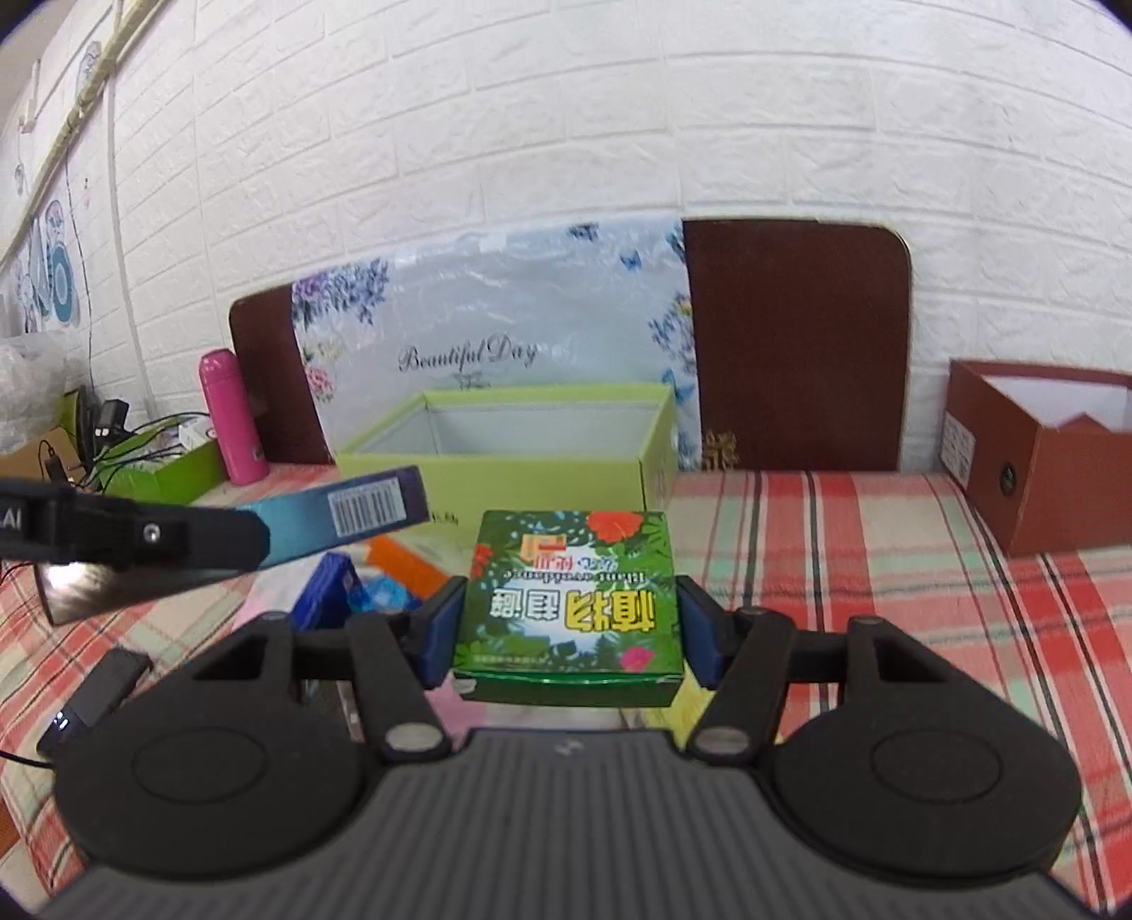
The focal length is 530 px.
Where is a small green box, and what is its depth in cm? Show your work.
Location: (567, 618)
Endpoints: (463, 608), (676, 608)
Apparent size = 676 - 463 = 213 px
Actual size ≈ 5.3 cm
Depth = focal length × actual size / apparent size = 530 × 5.3 / 213 = 13.2 cm
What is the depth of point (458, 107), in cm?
45.8
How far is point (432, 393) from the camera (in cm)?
56.8
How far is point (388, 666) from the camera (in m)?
0.075
